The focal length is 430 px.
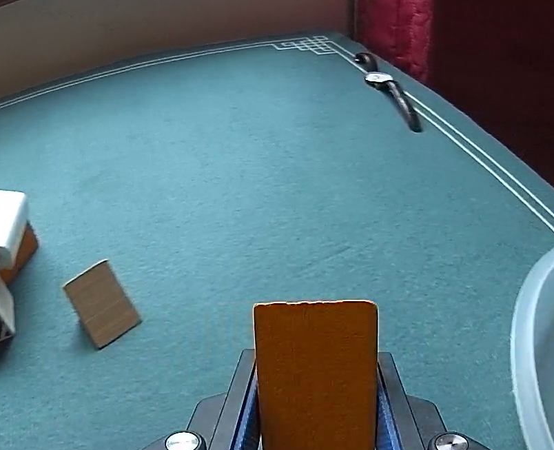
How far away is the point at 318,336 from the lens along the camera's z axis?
3.75 inches

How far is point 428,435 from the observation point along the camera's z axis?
0.08 meters

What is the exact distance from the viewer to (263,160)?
0.33 metres

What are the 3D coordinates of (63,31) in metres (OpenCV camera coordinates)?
(-0.299, -0.269, 0.491)

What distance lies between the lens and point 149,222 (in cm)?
27.9

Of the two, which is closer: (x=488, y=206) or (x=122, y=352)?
(x=122, y=352)

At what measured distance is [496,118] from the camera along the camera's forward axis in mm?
498

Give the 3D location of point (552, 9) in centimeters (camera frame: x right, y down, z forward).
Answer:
(34.9, -29.1, 41.7)

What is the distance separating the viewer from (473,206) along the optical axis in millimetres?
289

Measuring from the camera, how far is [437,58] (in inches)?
17.05

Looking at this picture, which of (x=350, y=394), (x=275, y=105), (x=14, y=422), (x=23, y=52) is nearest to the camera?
(x=350, y=394)

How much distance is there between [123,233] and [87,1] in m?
0.41

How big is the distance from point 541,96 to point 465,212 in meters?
0.37

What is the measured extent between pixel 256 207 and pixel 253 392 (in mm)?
200

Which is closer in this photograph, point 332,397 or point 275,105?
point 332,397

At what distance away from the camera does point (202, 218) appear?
0.925ft

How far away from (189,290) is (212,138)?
164 mm
